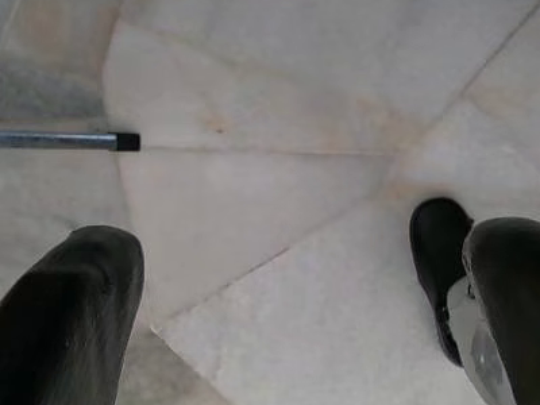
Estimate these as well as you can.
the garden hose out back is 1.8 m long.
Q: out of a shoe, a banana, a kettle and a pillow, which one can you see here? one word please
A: shoe
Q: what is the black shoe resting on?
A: the black shoe is on the pale stone floor.
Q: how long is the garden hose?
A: the garden hose is 1.8 m long.
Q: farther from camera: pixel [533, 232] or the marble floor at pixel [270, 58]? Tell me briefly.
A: The marble floor at pixel [270, 58], I'd say.
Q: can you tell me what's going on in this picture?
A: it's a view down at a pale marble-look floor, with two dark gripper fingers at the bottom, a black shoe on the right and a metal rod with a black tip on the left.
